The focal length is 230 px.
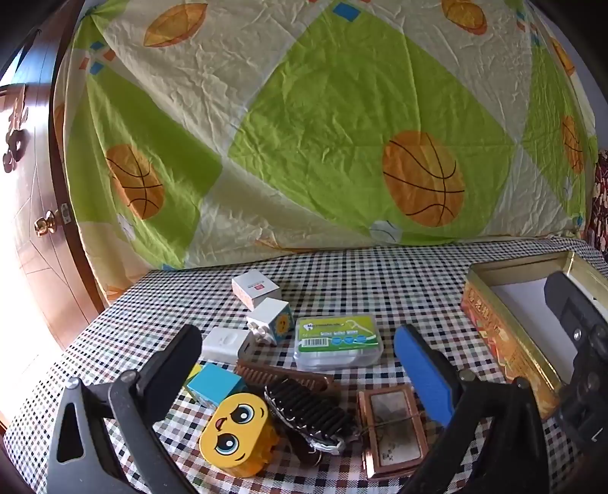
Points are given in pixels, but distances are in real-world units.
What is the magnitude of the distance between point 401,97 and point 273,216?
288mm

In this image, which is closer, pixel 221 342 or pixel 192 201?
pixel 221 342

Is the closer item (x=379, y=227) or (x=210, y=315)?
(x=210, y=315)

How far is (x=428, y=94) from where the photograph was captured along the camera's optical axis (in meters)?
0.251

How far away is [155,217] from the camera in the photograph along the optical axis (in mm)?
370

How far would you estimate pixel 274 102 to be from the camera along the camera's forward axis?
0.282m

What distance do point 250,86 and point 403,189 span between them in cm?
28.1

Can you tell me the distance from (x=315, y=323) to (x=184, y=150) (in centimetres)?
34.8

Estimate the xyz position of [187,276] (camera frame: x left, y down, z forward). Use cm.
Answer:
(21.2, 3.3, 41.6)

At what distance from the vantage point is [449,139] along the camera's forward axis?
0.277m

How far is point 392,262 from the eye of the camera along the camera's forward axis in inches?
13.91

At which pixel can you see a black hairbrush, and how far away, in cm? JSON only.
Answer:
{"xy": [308, 412], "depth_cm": 11.7}

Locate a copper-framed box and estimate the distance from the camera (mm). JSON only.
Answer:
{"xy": [393, 429], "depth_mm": 114}

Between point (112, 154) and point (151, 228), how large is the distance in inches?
7.11

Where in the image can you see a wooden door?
[42,228]

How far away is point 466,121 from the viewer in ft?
0.846

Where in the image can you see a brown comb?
[277,371]

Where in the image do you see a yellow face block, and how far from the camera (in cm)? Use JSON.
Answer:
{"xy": [238, 433], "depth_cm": 11.5}

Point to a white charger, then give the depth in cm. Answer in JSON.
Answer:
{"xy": [226, 344], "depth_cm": 21.2}

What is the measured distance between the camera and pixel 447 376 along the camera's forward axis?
6.3cm

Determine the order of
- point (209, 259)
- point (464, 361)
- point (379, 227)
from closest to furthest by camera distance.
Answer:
point (464, 361) → point (379, 227) → point (209, 259)

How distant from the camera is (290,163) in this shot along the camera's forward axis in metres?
0.328

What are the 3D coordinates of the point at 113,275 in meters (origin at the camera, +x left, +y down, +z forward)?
(0.454, 0.038, 0.442)
